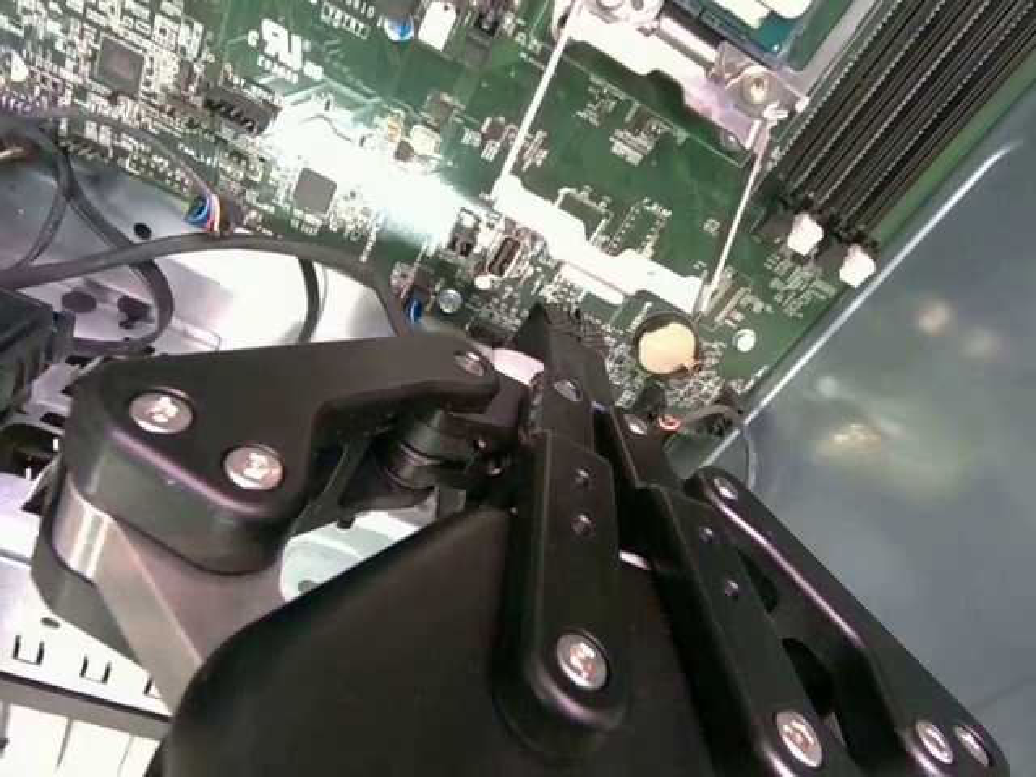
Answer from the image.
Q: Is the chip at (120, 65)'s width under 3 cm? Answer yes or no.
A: yes
